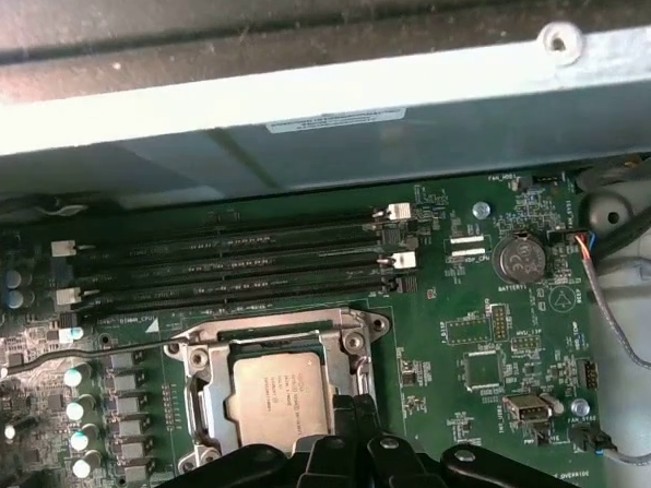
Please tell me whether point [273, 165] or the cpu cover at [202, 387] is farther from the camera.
The cpu cover at [202, 387], it's more distant.
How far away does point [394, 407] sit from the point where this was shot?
About 0.198 meters from the camera.
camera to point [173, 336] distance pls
About 0.198 meters.
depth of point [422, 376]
About 0.198 meters from the camera.
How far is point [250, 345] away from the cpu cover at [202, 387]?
It comes to 0.030 meters.
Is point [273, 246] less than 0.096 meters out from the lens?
No.
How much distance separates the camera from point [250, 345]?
About 0.195 meters from the camera.
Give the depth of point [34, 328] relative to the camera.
Estimated at 0.201 meters.
